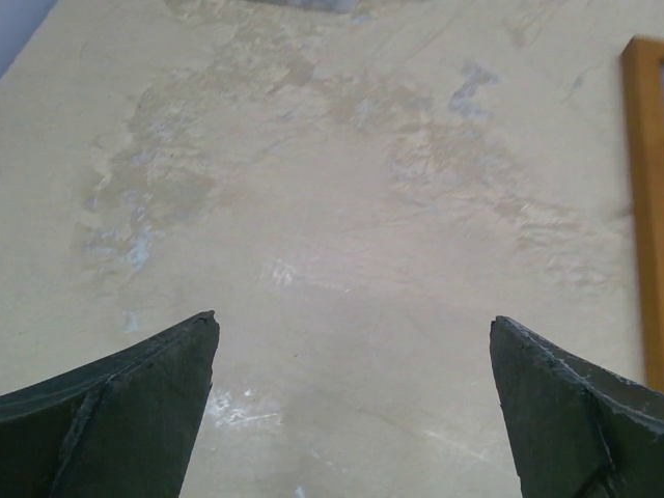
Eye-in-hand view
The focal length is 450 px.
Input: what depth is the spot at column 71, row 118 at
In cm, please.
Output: 33.7 cm
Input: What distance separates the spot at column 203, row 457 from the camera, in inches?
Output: 9.3 in
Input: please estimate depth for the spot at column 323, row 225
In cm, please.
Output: 29.2 cm
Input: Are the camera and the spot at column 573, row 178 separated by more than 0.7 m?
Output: nope
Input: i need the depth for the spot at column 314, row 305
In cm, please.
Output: 26.9 cm
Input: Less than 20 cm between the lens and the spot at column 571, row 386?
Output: yep
